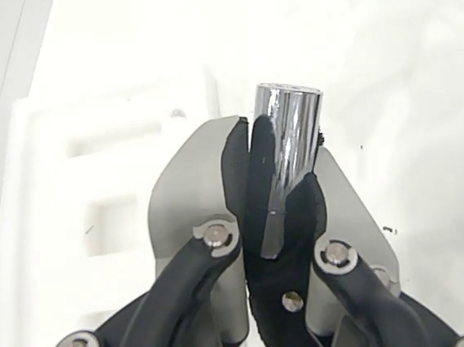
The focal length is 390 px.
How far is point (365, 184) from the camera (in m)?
0.348
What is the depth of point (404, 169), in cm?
34.7
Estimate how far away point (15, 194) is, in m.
0.359
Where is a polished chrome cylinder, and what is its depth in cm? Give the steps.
Location: (291, 108)
Opposite edges: (278, 254), (289, 86)
Apparent span = sqrt((289 - 278)^2 + (254 - 86)^2) = 168 px
Physical span ≈ 4.7 cm
Depth = focal length * physical span / apparent span = 390 * 4.7 / 168 = 10.9 cm
